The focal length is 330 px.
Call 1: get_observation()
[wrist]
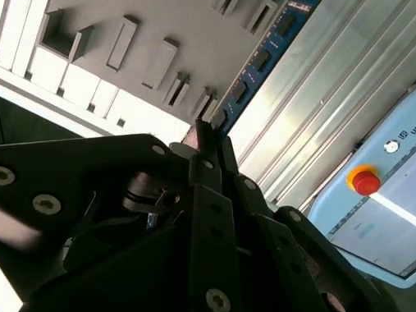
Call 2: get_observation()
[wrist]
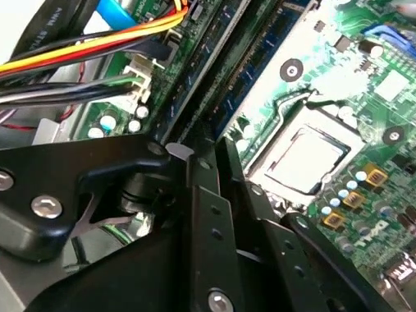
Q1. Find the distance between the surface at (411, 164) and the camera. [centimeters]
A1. 19.9

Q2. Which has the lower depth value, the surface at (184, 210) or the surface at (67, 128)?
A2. surface at (184, 210)

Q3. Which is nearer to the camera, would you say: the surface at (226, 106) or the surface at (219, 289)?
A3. surface at (219, 289)

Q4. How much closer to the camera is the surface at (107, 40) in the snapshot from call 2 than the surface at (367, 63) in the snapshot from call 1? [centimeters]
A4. 27.0

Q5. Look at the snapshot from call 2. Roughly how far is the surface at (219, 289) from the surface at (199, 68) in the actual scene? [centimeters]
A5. 9.6

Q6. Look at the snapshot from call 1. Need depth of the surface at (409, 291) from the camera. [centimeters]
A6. 183.3

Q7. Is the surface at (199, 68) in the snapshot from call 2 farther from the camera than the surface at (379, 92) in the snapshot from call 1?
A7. Nope

